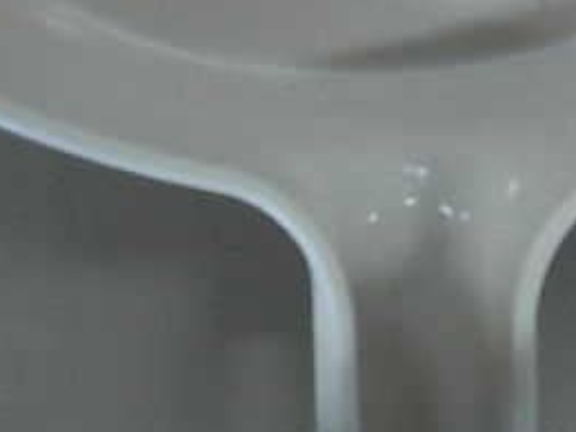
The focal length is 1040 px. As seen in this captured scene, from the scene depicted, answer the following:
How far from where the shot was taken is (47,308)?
10.39 inches

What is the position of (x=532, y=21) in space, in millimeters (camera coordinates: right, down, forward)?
(45, -36, 191)

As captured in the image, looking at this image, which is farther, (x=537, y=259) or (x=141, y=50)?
(x=141, y=50)

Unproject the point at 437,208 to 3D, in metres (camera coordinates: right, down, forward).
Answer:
(0.022, -0.001, 0.150)

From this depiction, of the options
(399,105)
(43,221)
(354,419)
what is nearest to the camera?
(354,419)

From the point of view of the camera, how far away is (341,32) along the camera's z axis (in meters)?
0.19

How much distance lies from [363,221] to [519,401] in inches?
1.32

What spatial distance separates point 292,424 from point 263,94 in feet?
0.39

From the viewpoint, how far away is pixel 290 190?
148 mm

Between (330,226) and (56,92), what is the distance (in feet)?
0.15

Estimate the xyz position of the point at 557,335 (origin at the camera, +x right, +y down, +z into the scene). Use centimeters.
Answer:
(7.0, 3.1, 26.6)

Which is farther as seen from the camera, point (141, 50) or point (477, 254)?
point (141, 50)

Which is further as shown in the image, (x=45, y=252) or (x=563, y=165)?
(x=45, y=252)

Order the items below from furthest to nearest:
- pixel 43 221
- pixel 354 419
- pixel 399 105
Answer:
pixel 43 221 > pixel 399 105 > pixel 354 419

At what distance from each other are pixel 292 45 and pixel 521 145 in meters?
0.06

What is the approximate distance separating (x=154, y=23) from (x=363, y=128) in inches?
1.97

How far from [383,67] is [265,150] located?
45 millimetres

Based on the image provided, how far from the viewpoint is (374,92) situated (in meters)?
0.18

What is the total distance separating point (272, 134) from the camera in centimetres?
16.2

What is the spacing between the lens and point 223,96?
0.18 metres

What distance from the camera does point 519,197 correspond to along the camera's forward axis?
14.8 centimetres

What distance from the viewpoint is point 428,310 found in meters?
0.15

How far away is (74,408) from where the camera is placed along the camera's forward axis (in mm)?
268
